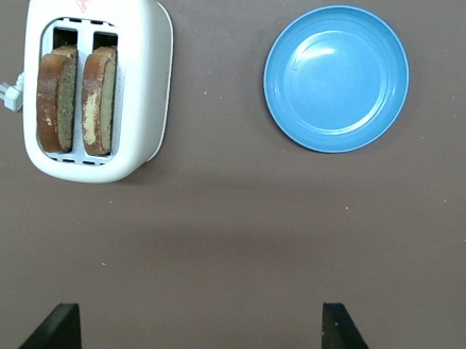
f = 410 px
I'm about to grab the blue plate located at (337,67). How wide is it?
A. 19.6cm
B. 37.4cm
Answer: A. 19.6cm
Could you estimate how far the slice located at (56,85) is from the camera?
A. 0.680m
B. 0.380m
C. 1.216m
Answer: B. 0.380m
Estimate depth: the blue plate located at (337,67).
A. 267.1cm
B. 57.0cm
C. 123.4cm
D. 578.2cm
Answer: B. 57.0cm
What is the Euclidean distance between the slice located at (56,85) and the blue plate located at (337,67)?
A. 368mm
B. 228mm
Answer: A. 368mm
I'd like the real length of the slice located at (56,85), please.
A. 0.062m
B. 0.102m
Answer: B. 0.102m
